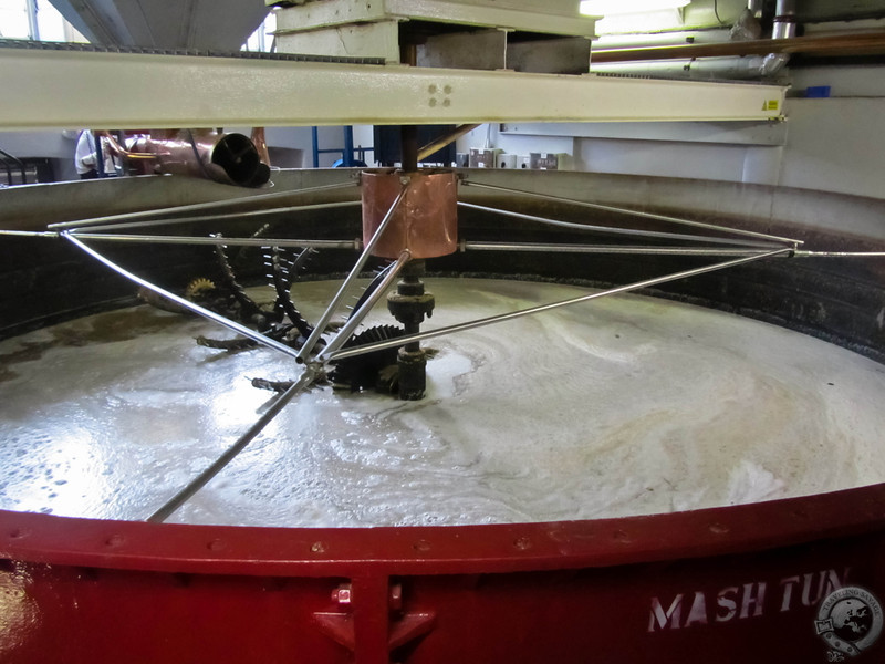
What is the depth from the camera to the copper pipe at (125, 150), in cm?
421.1
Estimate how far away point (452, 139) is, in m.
2.58
